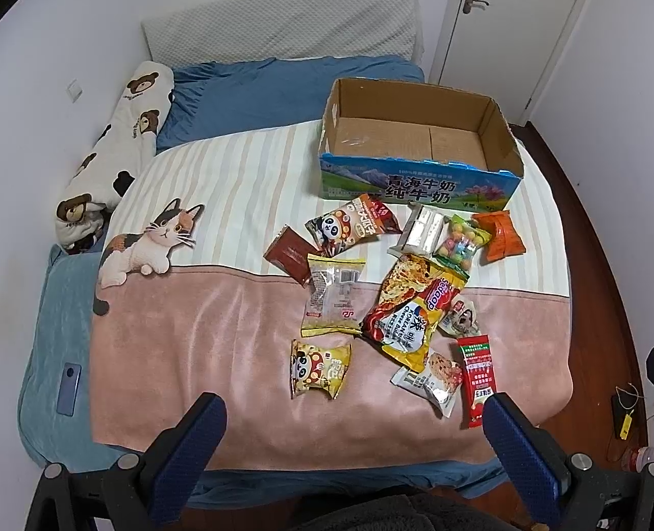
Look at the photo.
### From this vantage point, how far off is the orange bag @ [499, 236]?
38.6 centimetres

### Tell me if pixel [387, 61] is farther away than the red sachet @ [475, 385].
yes

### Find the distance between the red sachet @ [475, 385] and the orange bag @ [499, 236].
21.0 centimetres

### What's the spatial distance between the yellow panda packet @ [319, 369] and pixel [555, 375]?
31.0 centimetres

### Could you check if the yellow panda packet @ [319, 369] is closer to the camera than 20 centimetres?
no

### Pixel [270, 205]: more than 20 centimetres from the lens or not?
yes

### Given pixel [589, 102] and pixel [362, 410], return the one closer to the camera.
pixel [362, 410]

